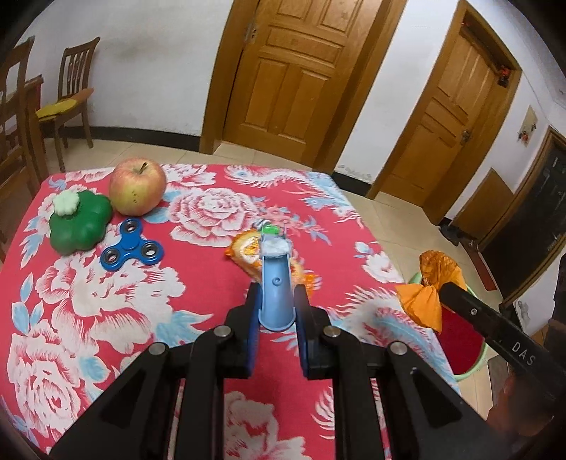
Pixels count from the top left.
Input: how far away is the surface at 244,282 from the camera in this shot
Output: approx. 21.1 centimeters
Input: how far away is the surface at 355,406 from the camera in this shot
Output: approx. 4.1 centimeters
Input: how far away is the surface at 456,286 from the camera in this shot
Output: approx. 12.7 centimeters
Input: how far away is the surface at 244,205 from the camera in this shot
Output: approx. 29.3 centimeters
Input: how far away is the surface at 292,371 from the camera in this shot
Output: approx. 16.0 centimeters
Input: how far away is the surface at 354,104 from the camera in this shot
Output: approx. 115.6 centimeters
